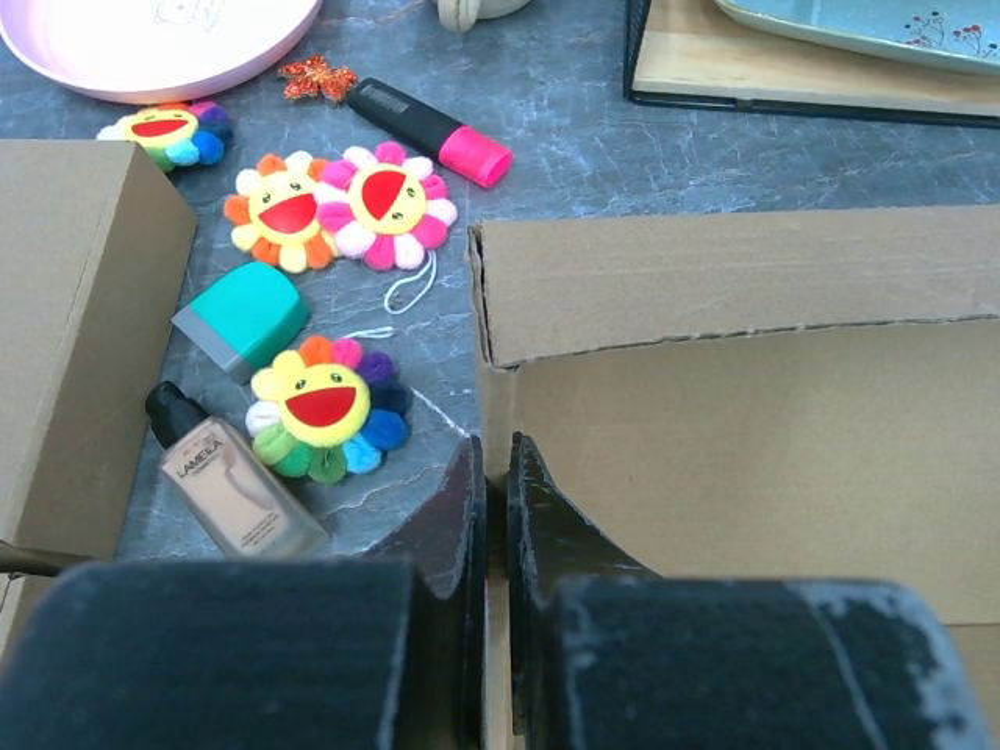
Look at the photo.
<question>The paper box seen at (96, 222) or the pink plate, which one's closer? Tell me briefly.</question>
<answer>The paper box, it seems.</answer>
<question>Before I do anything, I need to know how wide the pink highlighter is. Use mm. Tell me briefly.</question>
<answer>The pink highlighter: about 25 millimeters.</answer>
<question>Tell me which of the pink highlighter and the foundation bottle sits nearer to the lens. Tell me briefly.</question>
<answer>Closer: the foundation bottle</answer>
